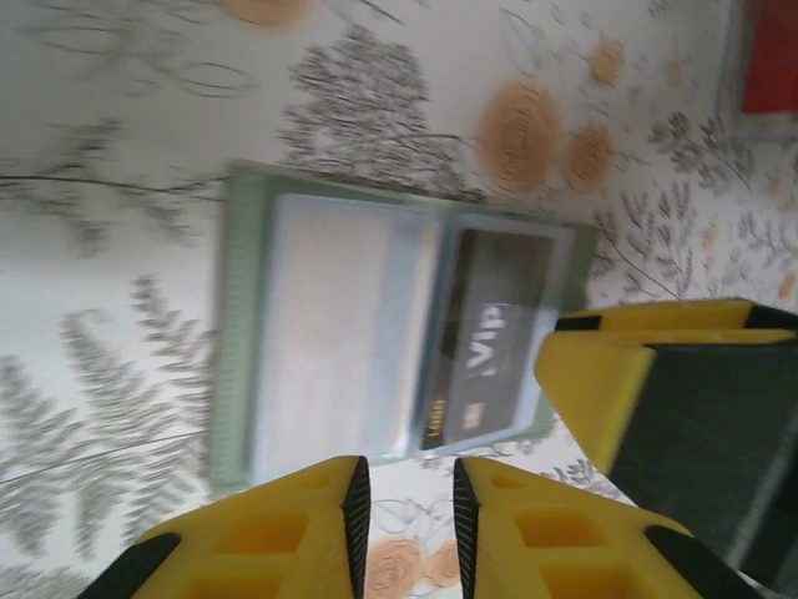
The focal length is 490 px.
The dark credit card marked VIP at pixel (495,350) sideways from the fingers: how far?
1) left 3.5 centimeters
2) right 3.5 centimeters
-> 2
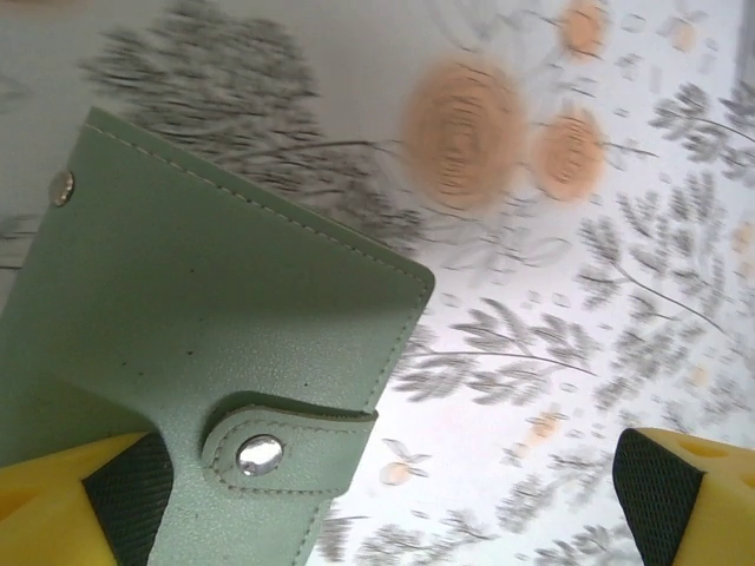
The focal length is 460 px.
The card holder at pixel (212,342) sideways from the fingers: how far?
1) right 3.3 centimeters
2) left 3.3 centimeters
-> 2
